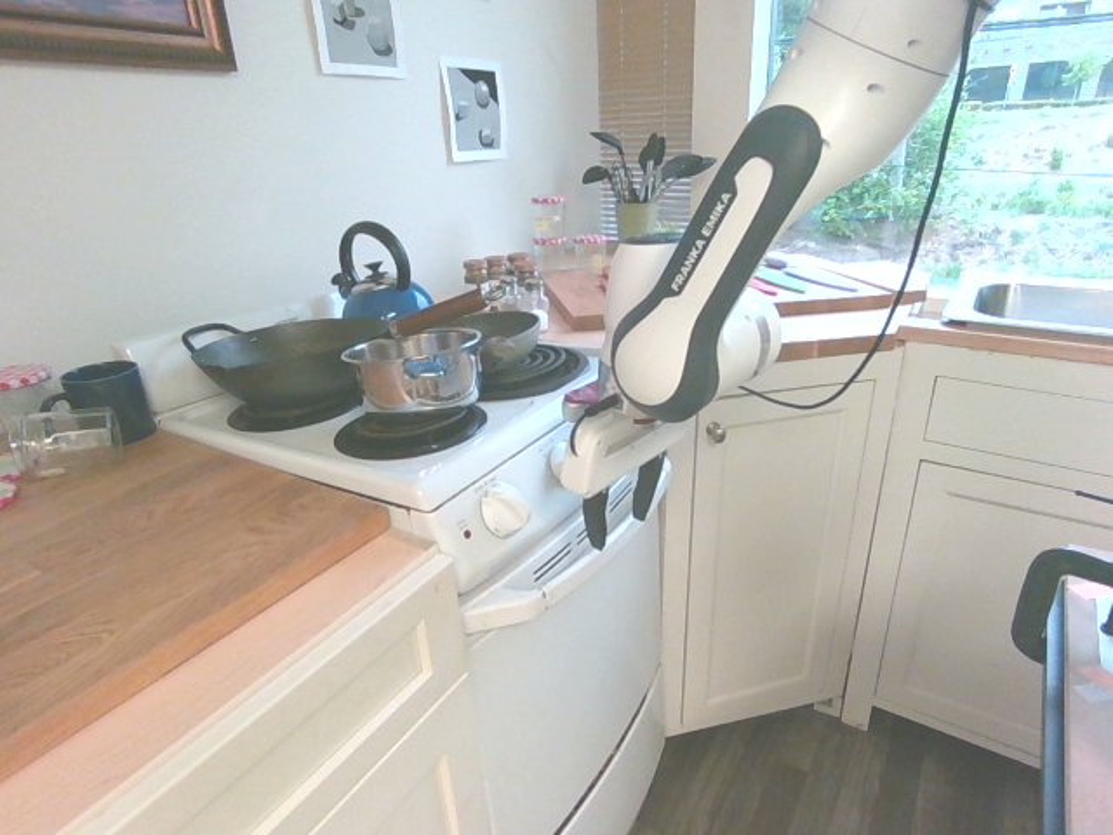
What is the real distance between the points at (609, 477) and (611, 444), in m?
0.04
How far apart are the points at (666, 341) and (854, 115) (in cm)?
20.2
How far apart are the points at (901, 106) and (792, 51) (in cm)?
8.8
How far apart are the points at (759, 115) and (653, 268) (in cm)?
17.7
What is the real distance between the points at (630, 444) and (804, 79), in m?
0.38
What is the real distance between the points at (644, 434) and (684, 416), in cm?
17.5
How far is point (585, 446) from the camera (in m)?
0.69
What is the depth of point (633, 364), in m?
0.57
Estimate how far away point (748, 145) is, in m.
0.49
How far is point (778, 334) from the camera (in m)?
0.63
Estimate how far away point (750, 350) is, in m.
0.60
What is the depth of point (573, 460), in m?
0.70
